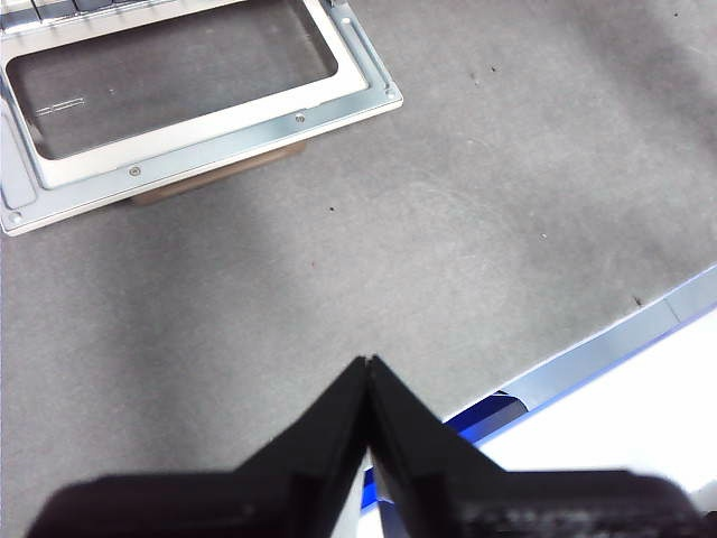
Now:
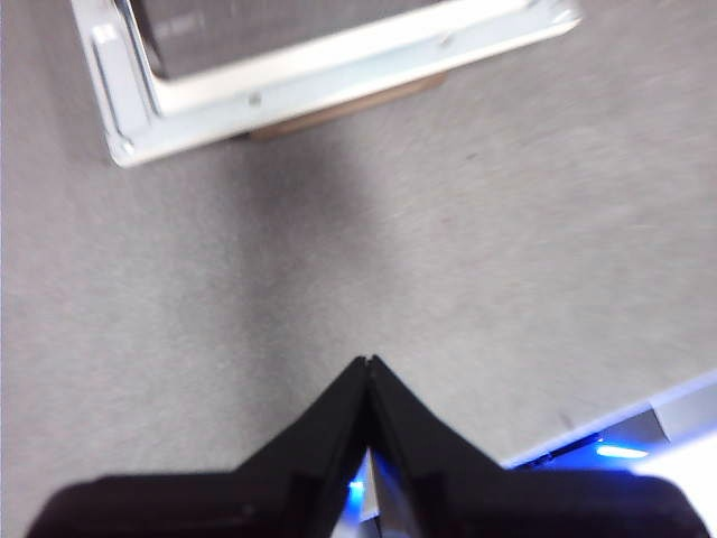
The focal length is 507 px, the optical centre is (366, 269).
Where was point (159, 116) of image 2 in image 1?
[45, 189]
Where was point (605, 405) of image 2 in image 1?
[452, 402]
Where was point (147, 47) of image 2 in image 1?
[31, 129]
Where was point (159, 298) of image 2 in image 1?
[52, 354]
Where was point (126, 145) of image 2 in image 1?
[13, 216]
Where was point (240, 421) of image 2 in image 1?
[137, 459]
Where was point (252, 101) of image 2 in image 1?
[133, 171]
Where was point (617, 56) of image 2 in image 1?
[440, 124]
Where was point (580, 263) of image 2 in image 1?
[424, 290]
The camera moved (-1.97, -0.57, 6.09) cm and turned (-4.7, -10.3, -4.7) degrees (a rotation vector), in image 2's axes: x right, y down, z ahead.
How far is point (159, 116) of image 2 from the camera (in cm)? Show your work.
Match in image 1: (45, 189)
Lens distortion: small
Without the rotation = (45, 189) rotated by (4.7, 10.3, 4.7) degrees = (165, 134)
Parallax in y = 134 - 116 = 18 px
Pixels from centre = 134 - 269 = -135 px
Depth = (focal length · move down - pixels from centre · move ahead) / parallax = (507 · (-0.57) - (-135) · 6.09) / 18 = (-288.99 - (-822.15)) / 18 = 533.16 / 18 = 29.6 cm
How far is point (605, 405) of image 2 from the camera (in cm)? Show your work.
Match in image 1: (452, 402)
Lens distortion: small
Without the rotation = (452, 402) rotated by (4.7, 10.3, 4.7) degrees = (537, 374)
Parallax in x = 537 - 605 = -68 px
Pixels from centre = 537 - 366 = 171 px
Depth = (focal length · move right - pixels from centre · move ahead) / parallax = (507 · (-1.97) - 171 · 6.09) / (-68) = (-998.79 - 1041.39) / (-68) = -2040.18 / (-68) = 30.0 cm
